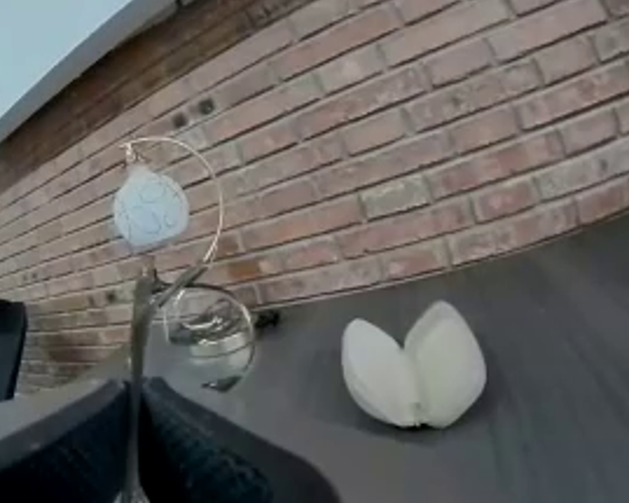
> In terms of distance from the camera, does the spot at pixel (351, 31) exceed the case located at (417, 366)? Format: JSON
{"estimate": true}
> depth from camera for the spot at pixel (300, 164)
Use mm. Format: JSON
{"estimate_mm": 687}
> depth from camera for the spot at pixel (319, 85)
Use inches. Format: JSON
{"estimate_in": 25}
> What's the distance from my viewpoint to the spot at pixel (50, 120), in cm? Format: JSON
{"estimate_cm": 75}
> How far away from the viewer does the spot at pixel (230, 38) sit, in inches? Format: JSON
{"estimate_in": 25}
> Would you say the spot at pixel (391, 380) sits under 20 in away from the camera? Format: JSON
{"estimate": true}
